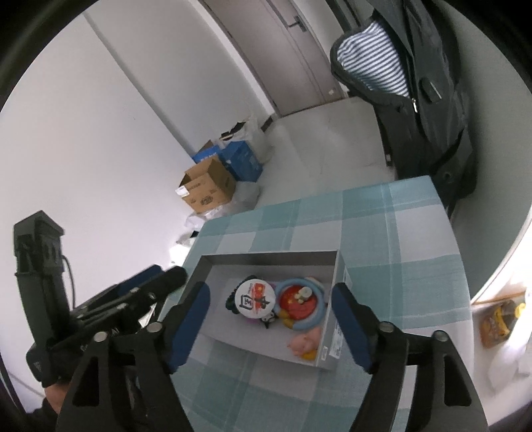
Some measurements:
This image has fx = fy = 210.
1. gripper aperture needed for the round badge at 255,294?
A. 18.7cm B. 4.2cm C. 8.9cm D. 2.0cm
B.
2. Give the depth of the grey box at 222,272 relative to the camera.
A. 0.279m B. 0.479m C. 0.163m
A.
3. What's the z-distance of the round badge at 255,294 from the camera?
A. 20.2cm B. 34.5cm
A.
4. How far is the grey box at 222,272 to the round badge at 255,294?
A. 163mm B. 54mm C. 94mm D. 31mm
C.
